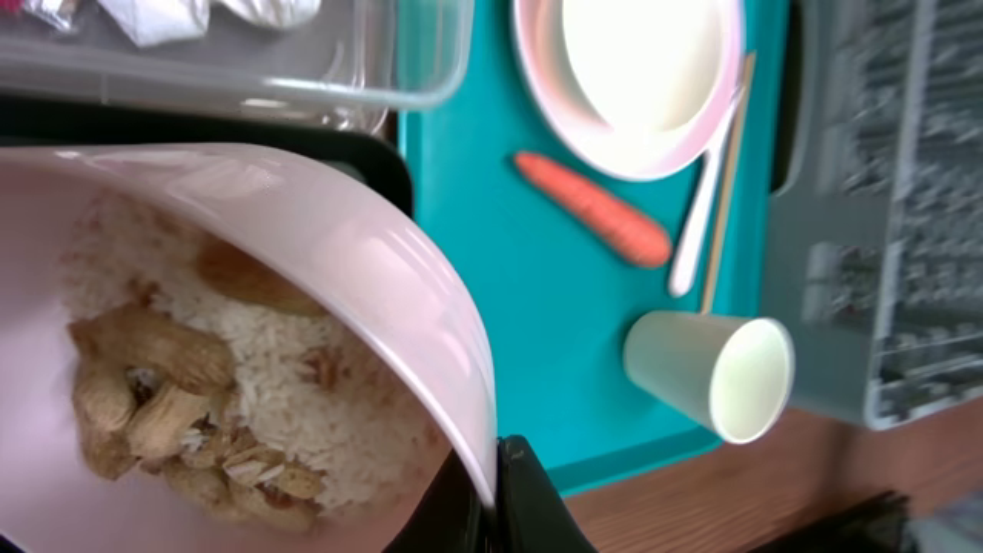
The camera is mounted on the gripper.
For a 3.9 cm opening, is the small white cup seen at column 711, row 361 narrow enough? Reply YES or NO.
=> NO
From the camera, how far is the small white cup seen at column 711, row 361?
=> approximately 11.2 in
